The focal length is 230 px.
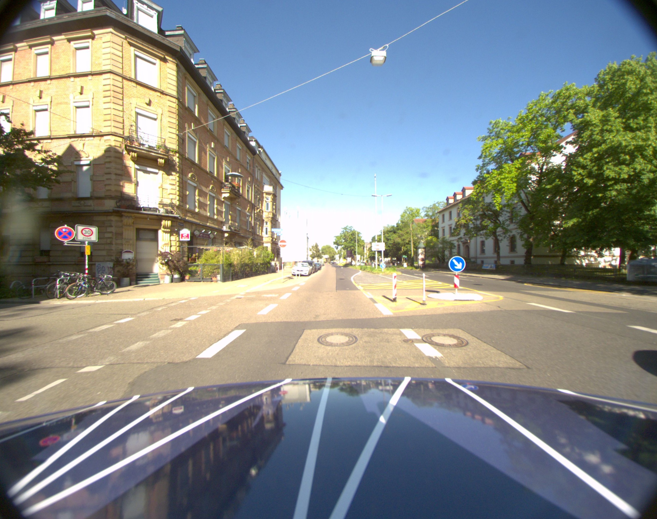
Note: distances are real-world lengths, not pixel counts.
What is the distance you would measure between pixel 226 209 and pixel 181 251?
8215 millimetres

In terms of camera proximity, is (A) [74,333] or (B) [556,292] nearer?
(A) [74,333]

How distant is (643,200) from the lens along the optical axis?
14234 mm

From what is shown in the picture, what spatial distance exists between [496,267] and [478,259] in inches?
591

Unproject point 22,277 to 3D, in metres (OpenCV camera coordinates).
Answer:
(-18.80, 1.11, 14.30)

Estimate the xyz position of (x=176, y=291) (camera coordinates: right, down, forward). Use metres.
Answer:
(-8.19, 1.71, 12.51)

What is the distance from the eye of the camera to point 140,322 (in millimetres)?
6506

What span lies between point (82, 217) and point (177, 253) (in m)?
5.21

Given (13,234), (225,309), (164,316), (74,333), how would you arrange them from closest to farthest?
(74,333)
(164,316)
(225,309)
(13,234)

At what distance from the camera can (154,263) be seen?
15.5m

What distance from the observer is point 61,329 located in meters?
5.83

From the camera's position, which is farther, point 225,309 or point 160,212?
point 160,212

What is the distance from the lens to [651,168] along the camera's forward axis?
1513 centimetres

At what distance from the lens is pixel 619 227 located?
15790 millimetres

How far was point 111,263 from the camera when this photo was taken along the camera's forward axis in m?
13.5

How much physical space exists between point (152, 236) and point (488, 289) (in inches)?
807

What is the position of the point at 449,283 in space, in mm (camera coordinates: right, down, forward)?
(7712, 1543, 14661)

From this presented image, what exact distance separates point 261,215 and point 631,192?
113 feet

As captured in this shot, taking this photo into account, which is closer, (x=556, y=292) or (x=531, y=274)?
(x=556, y=292)

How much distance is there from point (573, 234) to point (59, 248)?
117ft

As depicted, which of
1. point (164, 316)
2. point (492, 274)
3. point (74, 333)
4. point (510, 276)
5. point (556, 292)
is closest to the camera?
point (74, 333)

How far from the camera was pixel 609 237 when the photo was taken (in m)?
15.6

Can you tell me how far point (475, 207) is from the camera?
28.2 m
